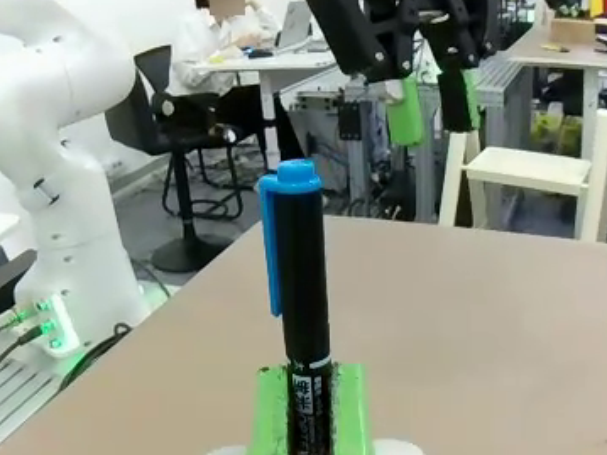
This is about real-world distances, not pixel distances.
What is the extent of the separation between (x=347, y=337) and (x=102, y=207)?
37.2 cm

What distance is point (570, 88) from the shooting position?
10.112 ft

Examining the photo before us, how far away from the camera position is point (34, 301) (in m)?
0.733

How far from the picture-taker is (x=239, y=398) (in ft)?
1.461

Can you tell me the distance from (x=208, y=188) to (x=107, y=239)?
99.99 inches

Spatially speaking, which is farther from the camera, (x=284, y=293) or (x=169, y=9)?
(x=169, y=9)

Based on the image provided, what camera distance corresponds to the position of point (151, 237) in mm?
2771

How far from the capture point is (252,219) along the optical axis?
2854mm

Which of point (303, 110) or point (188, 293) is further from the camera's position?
point (303, 110)

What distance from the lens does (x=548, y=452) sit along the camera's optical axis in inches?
14.18

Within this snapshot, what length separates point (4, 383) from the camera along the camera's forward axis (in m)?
0.697

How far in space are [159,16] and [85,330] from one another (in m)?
2.701

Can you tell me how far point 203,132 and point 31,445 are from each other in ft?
6.951

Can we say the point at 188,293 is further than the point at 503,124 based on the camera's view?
No

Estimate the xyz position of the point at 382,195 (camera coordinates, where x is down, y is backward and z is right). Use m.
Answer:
(-0.127, -2.385, 0.309)

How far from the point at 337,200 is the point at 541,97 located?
1.352 metres

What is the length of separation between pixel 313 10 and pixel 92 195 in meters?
0.467

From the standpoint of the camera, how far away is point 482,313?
0.522m

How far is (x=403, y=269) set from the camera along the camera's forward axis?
0.609 metres

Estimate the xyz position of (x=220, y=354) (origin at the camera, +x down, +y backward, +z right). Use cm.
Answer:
(10.5, -50.0, -6.9)

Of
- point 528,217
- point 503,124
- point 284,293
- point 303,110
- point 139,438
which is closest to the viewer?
point 284,293

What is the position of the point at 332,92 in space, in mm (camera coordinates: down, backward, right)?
(-613, -2739, 129)

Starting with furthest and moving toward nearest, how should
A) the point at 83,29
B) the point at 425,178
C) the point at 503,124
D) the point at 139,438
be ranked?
1. the point at 425,178
2. the point at 503,124
3. the point at 83,29
4. the point at 139,438
